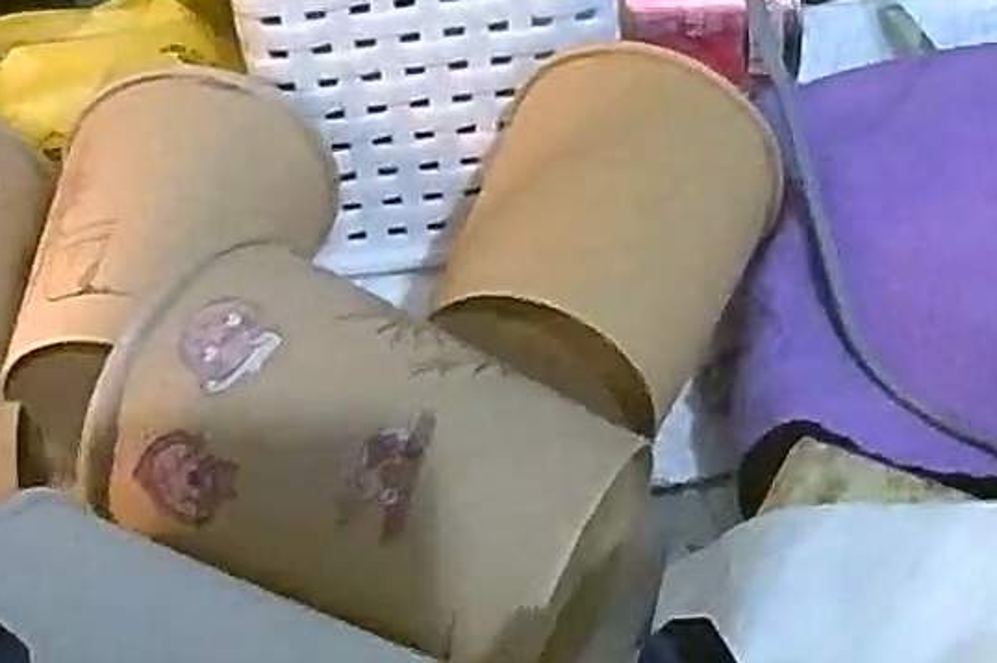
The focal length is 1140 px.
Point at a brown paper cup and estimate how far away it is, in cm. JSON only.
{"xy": [610, 232], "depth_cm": 21.8}
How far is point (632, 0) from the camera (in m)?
0.28
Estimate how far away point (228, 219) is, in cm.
24.9
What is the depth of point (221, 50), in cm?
32.7
